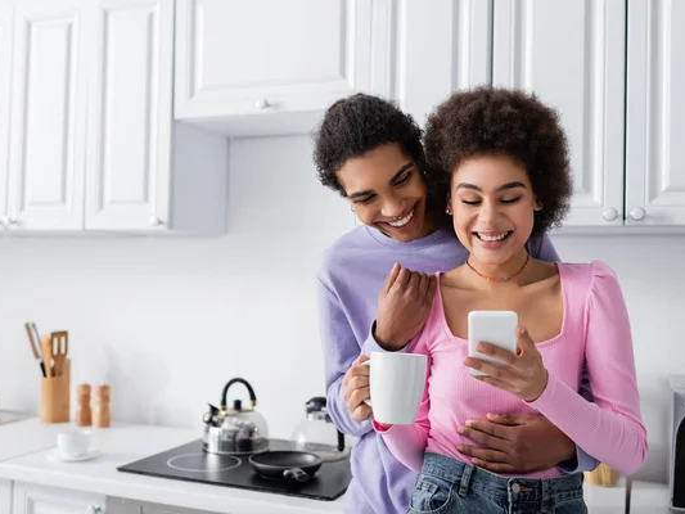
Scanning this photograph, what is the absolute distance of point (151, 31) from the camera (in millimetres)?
2140

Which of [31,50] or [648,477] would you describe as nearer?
[648,477]

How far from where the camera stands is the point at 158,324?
253 centimetres

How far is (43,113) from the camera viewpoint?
229 cm

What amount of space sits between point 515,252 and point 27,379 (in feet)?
7.31

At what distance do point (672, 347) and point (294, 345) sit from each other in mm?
1100

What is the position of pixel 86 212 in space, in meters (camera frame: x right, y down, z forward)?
(-0.78, -0.14, 2.22)

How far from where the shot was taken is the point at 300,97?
76.5 inches

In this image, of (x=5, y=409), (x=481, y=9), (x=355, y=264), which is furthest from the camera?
(x=5, y=409)

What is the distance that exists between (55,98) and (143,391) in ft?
3.34

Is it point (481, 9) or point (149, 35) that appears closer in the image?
point (481, 9)

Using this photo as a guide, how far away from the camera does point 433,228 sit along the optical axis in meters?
1.33

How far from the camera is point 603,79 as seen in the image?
1.69m

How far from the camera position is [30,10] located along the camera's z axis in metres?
2.33

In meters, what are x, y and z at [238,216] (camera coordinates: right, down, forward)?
(-0.34, -0.13, 2.41)

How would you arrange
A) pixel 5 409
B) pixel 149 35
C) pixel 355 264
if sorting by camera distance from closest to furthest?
pixel 355 264 → pixel 149 35 → pixel 5 409

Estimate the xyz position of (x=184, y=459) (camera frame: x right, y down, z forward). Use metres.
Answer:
(-0.44, 0.56, 2.03)

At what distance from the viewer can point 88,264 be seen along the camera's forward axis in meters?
2.65

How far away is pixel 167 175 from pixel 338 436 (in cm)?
89

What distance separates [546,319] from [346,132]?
1.46 feet

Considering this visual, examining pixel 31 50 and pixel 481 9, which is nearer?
pixel 481 9

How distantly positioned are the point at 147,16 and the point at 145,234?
706 mm

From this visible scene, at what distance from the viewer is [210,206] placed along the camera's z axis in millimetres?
2327
